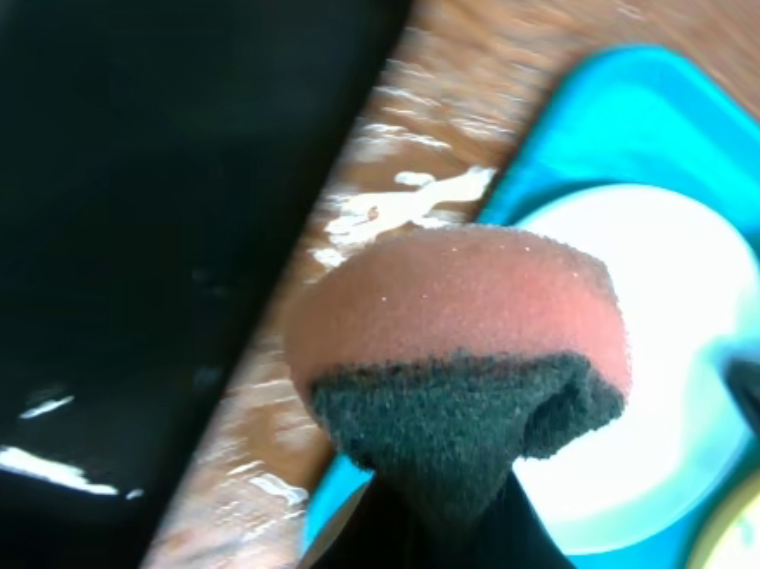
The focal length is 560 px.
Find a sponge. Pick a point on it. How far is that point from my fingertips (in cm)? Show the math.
Where the fingertips would meet: pixel (437, 458), depth ~ 9.5 cm
Sponge: pixel (454, 336), depth ~ 6.8 cm
Forward = object depth - fingertip depth = 6.8 - 9.5 = -2.7 cm
Right of the fingertips ~ 0.2 cm
Down from the fingertips ~ -2.4 cm
Distance = sqrt(forward**2 + right**2 + down**2) = sqrt((-2.7)**2 + 0.2**2 + (-2.4)**2) = 3.6 cm
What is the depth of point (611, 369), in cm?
7.8
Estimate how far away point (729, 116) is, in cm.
27.4
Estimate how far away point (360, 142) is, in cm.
24.2
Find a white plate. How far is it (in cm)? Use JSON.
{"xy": [639, 471], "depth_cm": 31.1}
